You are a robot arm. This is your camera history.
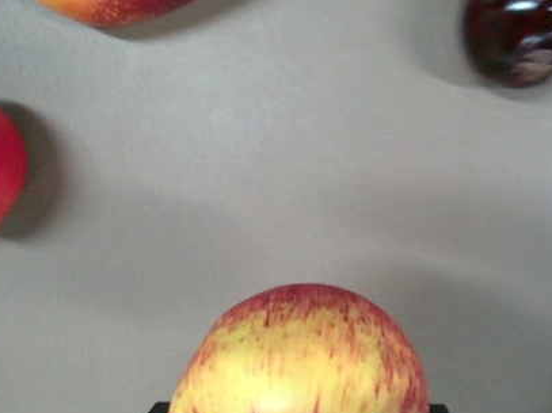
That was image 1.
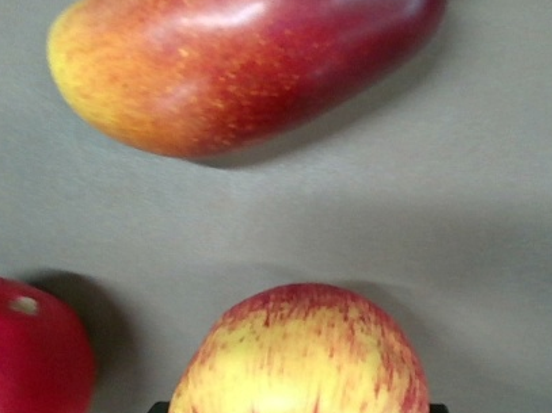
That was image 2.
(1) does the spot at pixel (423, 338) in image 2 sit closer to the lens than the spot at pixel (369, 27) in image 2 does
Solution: no
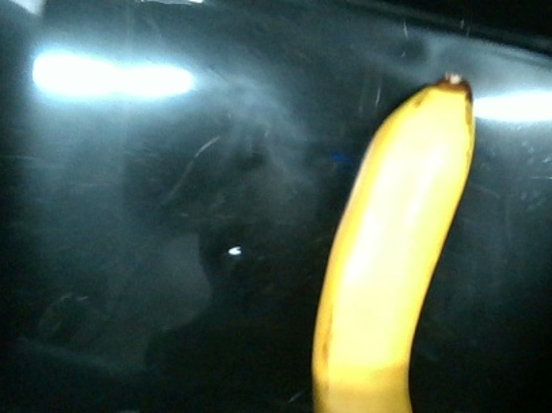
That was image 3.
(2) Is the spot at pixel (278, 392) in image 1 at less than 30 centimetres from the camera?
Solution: yes
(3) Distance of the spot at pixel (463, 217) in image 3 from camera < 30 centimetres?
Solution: yes
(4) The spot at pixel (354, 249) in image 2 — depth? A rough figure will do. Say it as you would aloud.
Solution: nineteen centimetres
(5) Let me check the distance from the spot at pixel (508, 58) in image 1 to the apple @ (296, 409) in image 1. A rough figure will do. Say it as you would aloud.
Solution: eighteen centimetres
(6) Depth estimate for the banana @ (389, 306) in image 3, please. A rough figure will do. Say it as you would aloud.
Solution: seventeen centimetres
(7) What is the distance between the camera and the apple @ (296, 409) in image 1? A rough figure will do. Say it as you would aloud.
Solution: twelve centimetres
